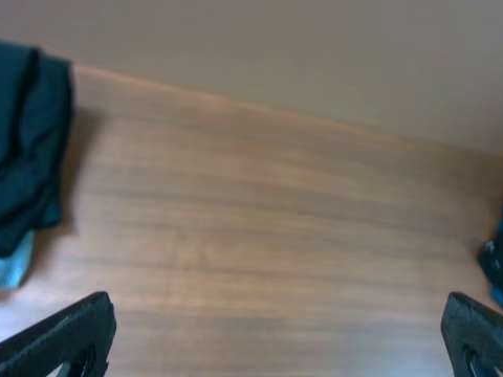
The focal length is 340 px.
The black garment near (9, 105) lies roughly 42.6 cm from the fingertips.
